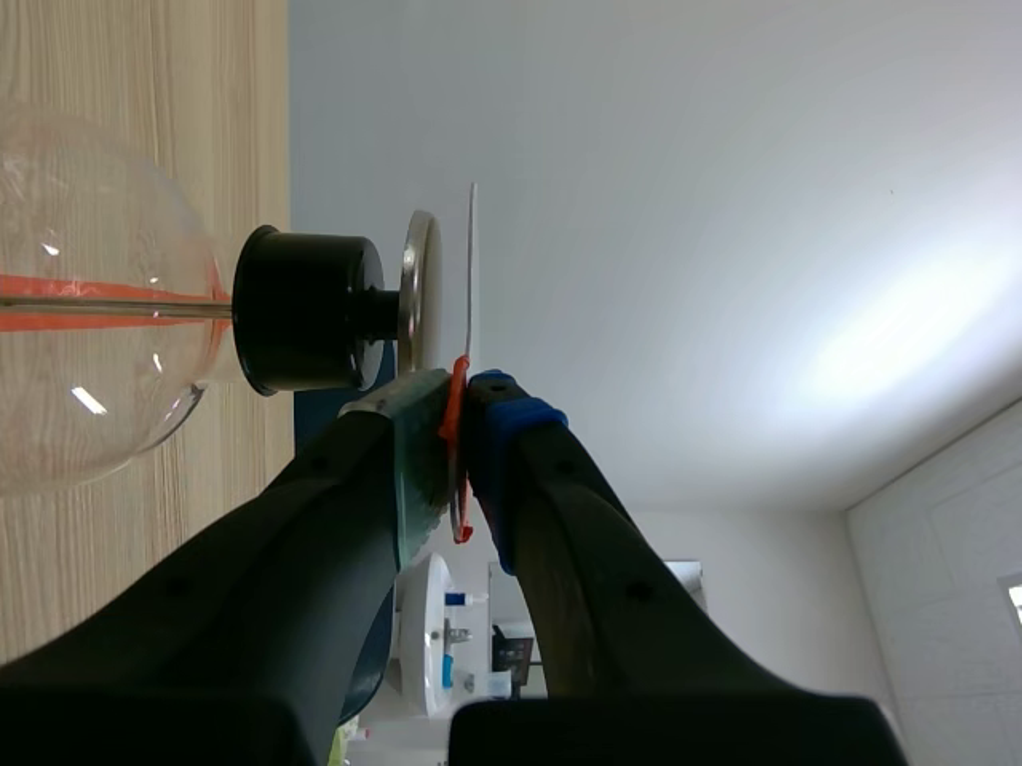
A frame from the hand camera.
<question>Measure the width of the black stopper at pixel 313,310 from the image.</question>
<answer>0.036 metres</answer>
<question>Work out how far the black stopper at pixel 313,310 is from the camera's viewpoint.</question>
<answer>0.137 metres</answer>
